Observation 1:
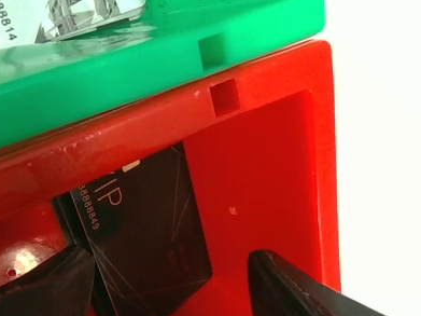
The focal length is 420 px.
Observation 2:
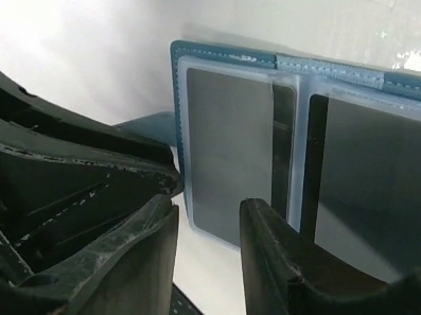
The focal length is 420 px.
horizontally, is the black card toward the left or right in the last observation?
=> Right.
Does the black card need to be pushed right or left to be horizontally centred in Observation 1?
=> Right.
